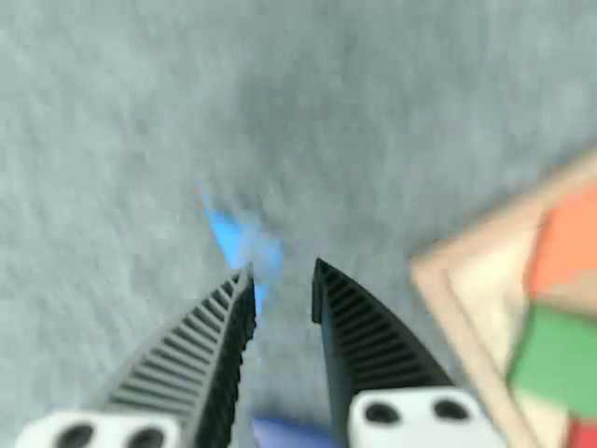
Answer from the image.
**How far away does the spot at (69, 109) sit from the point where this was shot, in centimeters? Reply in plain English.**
Seen from the camera, the spot at (69, 109) lies at a depth of 17.9 cm.

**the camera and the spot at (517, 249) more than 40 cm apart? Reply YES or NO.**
NO

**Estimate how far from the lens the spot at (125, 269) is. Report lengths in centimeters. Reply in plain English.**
Looking through the camera, the spot at (125, 269) is about 18.7 cm away.

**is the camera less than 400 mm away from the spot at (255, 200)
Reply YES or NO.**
YES

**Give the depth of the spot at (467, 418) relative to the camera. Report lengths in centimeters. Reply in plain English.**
The distance between the lens and the spot at (467, 418) is 7.3 cm.

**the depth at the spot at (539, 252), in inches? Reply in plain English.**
The distance between the lens and the spot at (539, 252) is 7.0 in.

